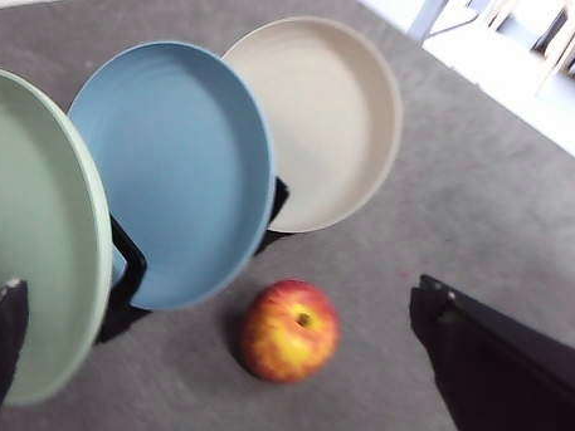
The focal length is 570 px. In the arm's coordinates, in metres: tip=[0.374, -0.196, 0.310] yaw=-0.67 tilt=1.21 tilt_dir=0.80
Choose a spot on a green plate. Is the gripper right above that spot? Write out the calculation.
Green plate: at (6, 211)
Spot straight below the gripper: below the image
Error right in the image ≈ -0.096 m
Error up in the image ≈ 0.188 m
Image right, in the arm's axes = (cos(yaw), sin(yaw)) = (cos(-0.67), sin(-0.67)) = (0.784, -0.621)
Image up, in the arm's axes = (-sin(yaw), cos(yaw)) = (0.621, 0.784)
Move = error right · image right + error up · image up = -0.096 · (0.784, -0.621) + 0.188 · (0.621, 0.784) = (0.041, 0.207) m
Goal = tip + move = (0.374, -0.196) + (0.041, 0.207) = (0.415, 0.011) m
Length of the move = √(0.041² + 0.207²) = 0.211 m
Lined up (within 0.02 m)? 0.211 ≥ 0.02, so no
